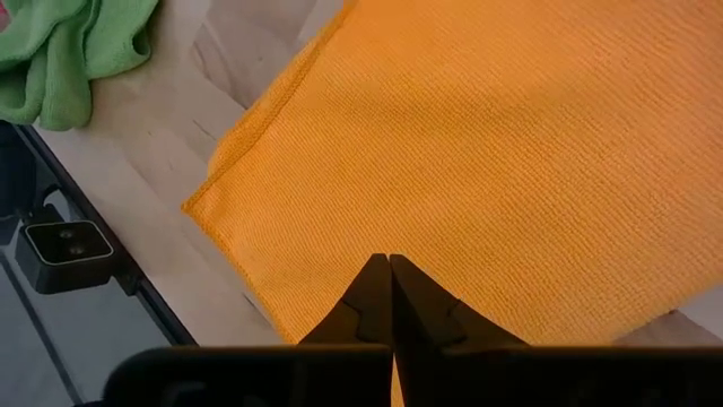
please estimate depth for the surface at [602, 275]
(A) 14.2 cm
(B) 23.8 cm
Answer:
A
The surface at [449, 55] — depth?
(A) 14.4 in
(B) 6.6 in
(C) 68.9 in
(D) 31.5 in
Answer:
B
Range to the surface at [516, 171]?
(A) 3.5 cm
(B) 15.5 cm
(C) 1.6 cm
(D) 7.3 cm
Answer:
B
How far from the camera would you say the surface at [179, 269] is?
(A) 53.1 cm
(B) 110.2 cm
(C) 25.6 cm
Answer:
C
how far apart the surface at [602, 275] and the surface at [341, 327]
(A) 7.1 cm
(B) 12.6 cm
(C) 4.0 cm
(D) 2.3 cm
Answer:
B
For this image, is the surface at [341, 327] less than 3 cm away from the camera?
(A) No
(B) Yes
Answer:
A
